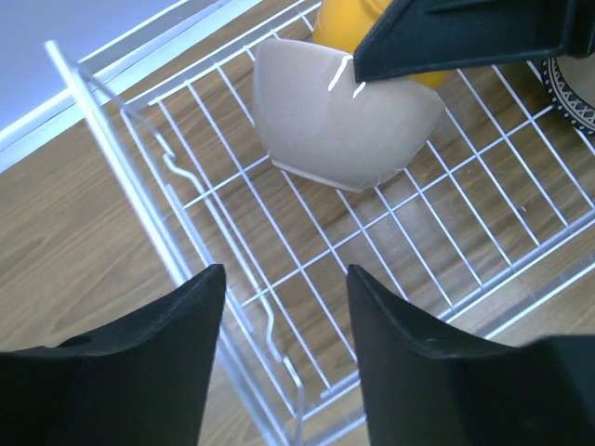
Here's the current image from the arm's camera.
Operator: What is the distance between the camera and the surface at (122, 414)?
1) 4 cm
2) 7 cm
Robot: 2) 7 cm
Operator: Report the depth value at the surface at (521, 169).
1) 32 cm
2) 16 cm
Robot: 1) 32 cm
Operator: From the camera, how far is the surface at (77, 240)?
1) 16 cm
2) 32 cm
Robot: 2) 32 cm
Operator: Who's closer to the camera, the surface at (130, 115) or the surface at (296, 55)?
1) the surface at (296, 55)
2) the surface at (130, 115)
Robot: 1) the surface at (296, 55)
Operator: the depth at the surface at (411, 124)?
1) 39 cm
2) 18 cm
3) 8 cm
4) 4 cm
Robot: 2) 18 cm
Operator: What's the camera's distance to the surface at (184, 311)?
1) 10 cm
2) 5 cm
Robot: 1) 10 cm
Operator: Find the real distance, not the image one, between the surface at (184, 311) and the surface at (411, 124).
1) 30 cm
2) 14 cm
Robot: 2) 14 cm
